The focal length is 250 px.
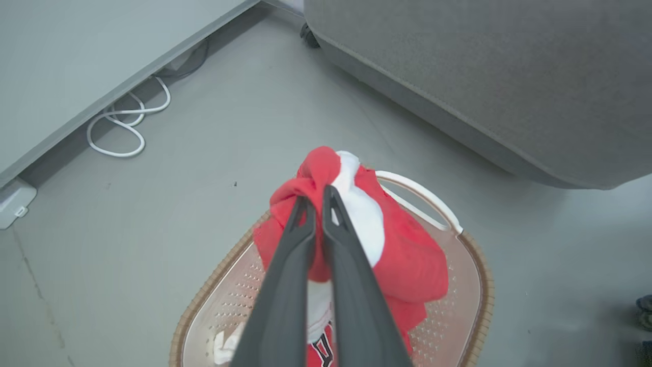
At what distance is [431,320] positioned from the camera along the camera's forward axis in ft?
0.96

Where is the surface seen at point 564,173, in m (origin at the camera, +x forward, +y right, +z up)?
(0.311, 0.308, 0.002)

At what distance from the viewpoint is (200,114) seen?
537 mm

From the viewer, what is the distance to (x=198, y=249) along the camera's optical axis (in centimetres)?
41.5

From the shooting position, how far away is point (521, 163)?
1.161ft

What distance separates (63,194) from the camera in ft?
1.52

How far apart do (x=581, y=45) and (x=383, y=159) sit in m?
0.30

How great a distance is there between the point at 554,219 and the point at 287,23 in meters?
0.74

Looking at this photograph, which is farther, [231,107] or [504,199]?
[231,107]

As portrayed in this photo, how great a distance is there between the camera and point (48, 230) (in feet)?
1.42

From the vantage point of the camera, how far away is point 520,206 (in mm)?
429

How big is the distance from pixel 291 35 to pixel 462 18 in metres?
0.48

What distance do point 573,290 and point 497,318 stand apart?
13.8 centimetres

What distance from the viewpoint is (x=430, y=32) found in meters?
0.31

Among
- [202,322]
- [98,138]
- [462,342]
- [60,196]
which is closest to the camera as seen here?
[462,342]

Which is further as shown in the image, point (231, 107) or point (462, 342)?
point (231, 107)

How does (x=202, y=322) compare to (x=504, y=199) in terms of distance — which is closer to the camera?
(x=202, y=322)

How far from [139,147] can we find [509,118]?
0.65 m

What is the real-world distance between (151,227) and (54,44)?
0.33 meters

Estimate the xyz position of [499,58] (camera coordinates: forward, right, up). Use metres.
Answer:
(0.276, 0.197, 0.132)

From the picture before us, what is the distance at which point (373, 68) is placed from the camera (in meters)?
0.42

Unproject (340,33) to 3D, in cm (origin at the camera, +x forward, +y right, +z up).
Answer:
(42.0, 2.5, 24.1)

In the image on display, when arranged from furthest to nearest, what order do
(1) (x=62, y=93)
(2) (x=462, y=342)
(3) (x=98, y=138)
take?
1. (3) (x=98, y=138)
2. (1) (x=62, y=93)
3. (2) (x=462, y=342)
